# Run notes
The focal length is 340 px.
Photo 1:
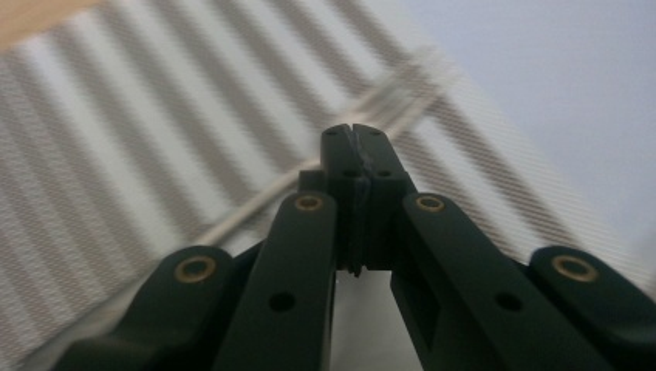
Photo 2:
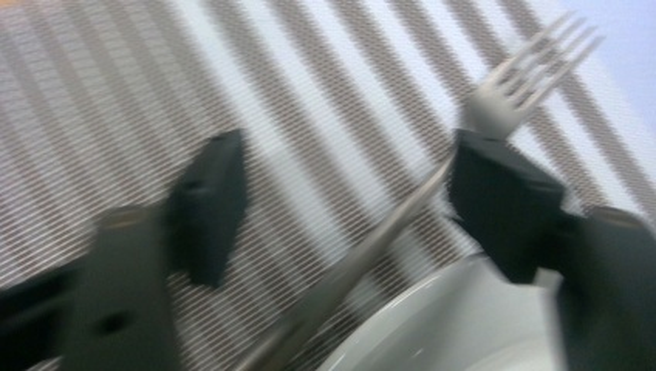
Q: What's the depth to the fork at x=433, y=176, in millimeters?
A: Approx. 129 mm.
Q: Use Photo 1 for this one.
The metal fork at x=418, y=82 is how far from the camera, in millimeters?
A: Approx. 150 mm.
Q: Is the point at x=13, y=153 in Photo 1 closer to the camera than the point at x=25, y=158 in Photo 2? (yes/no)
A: No.
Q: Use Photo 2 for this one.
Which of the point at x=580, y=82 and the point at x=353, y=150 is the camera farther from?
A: The point at x=580, y=82.
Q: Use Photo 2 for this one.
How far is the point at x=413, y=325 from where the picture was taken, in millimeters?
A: Approx. 89 mm.
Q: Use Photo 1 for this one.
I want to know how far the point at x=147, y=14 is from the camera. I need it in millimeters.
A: Approx. 152 mm.
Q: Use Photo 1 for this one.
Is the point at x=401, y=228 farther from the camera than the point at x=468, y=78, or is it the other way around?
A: The point at x=468, y=78.
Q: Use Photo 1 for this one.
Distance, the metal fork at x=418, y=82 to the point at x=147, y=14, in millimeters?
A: Approx. 127 mm.
